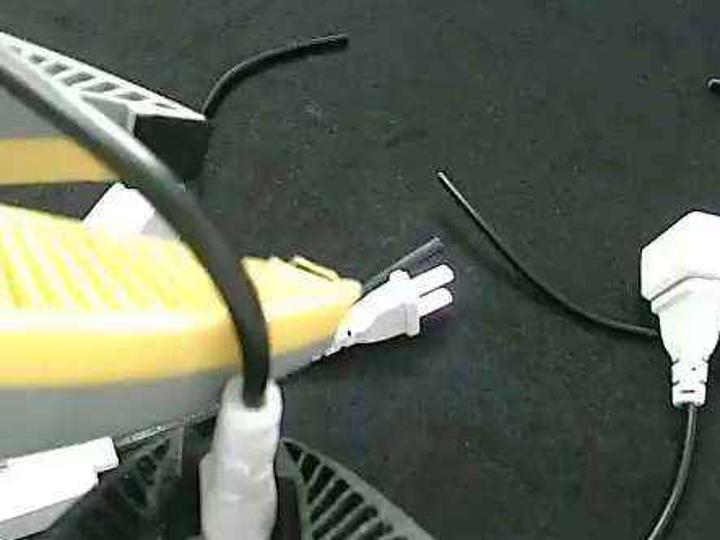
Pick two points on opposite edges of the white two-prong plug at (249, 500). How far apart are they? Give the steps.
Actual span: about 1.1 cm
Endpoints: (200, 500), (277, 500)
Span in the image = 277 - 200 = 77 px
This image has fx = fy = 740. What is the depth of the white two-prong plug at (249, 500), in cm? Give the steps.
Depth = focal length * actual span / span in the image = 740 * 1.1 / 77 = 10.6 cm
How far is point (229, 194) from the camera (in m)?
0.279
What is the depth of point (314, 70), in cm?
31.2
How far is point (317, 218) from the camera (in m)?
0.274
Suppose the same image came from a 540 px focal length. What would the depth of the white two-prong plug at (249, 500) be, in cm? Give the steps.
Depth = focal length * actual span / span in the image = 540 * 1.1 / 77 = 7.7 cm
